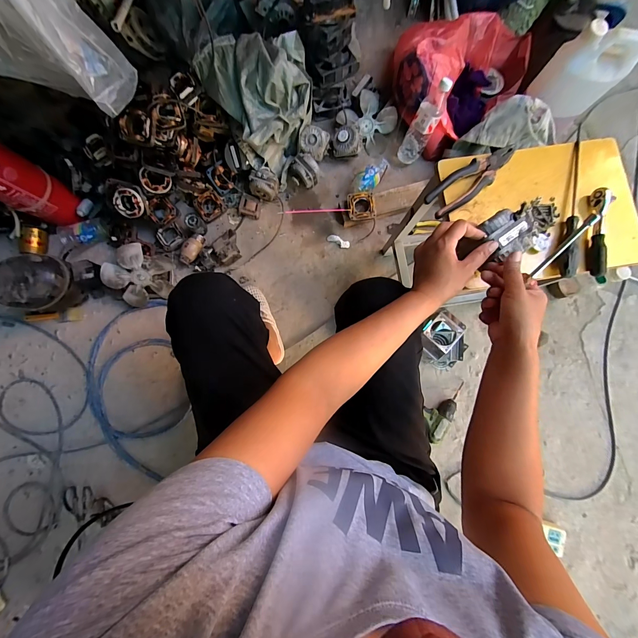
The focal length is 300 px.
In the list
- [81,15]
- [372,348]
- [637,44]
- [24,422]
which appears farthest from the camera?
[24,422]

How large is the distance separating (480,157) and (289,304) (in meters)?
0.613

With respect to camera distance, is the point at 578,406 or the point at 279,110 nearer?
the point at 279,110

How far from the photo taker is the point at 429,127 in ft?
2.746

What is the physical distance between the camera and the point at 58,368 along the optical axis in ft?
2.971

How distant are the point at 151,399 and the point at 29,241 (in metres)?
0.592

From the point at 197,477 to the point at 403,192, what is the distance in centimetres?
92.9

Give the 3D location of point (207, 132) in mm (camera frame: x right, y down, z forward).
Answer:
(-327, -550, 871)

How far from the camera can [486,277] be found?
42.0cm

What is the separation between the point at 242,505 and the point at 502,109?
3.556 feet

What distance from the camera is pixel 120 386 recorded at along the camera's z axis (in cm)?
89.5

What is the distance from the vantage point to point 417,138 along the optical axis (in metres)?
0.892

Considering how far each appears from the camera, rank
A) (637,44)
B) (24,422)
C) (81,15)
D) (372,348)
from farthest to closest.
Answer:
(24,422) > (637,44) > (81,15) > (372,348)

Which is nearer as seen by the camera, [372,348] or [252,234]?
[372,348]

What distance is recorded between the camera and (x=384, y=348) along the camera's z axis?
37.9 cm

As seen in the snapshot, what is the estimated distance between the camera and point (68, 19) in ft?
1.412

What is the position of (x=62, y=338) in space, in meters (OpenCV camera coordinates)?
(-0.780, 0.060, 0.901)

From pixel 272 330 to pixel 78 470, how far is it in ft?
2.357

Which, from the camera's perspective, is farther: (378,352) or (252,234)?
(252,234)

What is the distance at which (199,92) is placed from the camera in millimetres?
805

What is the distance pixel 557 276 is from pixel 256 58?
2.737 ft

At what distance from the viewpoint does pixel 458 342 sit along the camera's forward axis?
0.893m

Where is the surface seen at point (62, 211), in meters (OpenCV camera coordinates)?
(-0.749, -0.315, 0.863)
